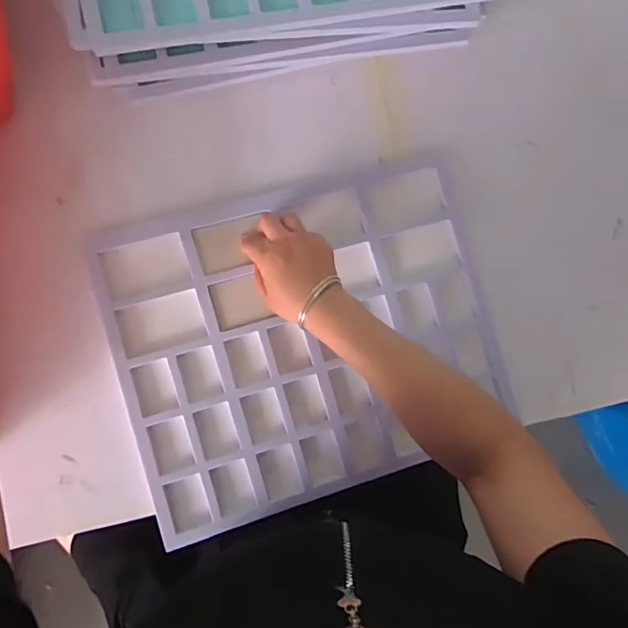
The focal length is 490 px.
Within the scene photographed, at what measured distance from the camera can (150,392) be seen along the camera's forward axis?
541 millimetres

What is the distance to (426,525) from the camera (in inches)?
19.91

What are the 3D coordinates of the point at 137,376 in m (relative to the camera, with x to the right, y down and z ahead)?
(-0.193, 0.069, 0.539)

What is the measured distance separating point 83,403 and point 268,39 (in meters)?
0.434

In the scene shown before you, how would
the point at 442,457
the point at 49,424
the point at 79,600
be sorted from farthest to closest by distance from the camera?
the point at 79,600, the point at 49,424, the point at 442,457

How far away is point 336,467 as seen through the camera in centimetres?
55.6

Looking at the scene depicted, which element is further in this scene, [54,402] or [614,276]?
[614,276]

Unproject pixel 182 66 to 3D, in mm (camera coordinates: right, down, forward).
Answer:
(-140, -264, 525)

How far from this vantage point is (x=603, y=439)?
1218 millimetres

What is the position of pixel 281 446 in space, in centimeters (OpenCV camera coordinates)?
(-3.7, 15.0, 55.7)

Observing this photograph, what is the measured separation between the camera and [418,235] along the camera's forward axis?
58.5 cm

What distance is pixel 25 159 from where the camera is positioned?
531 millimetres

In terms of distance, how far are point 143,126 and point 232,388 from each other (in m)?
0.306

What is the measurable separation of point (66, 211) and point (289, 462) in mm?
371

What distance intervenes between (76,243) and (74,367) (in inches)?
5.30

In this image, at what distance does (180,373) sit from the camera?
0.545 m

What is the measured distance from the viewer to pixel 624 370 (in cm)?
62.8

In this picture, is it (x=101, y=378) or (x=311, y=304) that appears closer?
(x=311, y=304)

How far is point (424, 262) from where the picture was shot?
0.585m

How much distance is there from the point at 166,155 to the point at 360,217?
23.0 cm

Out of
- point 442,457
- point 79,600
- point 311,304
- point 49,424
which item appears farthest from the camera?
point 79,600

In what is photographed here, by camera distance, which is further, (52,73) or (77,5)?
(52,73)

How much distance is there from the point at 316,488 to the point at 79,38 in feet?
1.707
